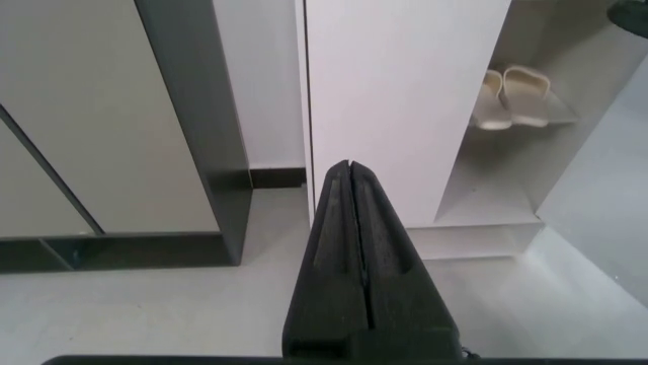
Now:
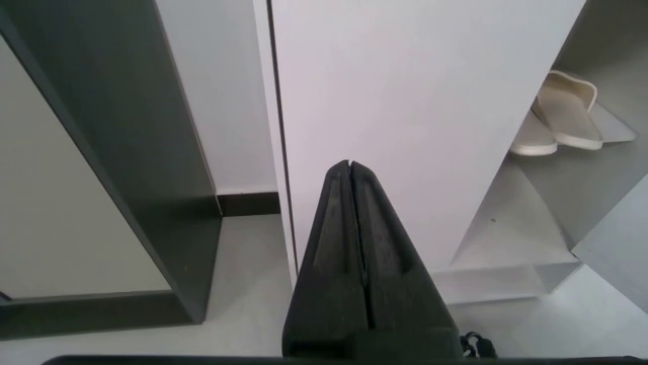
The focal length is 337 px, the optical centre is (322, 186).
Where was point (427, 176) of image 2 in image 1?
[411, 141]
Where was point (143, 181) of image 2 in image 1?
[208, 144]
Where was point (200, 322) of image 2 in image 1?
[238, 265]
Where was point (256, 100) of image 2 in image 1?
[286, 90]
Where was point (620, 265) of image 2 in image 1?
[567, 220]
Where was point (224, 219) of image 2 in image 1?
[254, 190]
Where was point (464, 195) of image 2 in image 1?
[440, 157]
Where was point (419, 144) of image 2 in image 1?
[404, 115]
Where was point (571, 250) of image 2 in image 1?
[535, 213]
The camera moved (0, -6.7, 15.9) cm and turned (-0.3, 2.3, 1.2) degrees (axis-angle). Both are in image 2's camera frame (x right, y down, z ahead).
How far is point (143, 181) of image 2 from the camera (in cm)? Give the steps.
Match in image 1: (208, 144)
Lens distortion: small
Corrected for the turn = (208, 144) rotated by (0.3, -2.3, -1.2) degrees = (192, 144)
Parallax in x = 192 - 143 = 49 px
Pixels from centre = 192 - 322 = -130 px
Depth = (focal length * move right - pixels from centre * move ahead) / parallax = (337 * 0 - (-130) * 15.9) / 49 = (0 - (-2067)) / 49 = 2067 / 49 = 42.2 cm
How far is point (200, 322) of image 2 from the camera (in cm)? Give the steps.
Match in image 1: (238, 265)
Lens distortion: small
Corrected for the turn = (238, 265) rotated by (0.3, -2.3, -1.2) degrees = (225, 266)
Parallax in y = 266 - 322 = -56 px
Pixels from centre = 266 - 186 = 80 px
Depth = (focal length * move down - pixels from centre * move ahead) / parallax = (337 * (-6.7) - 80 * 15.9) / (-56) = (-2257.9 - 1272) / (-56) = -3529.9 / (-56) = 63.0 cm
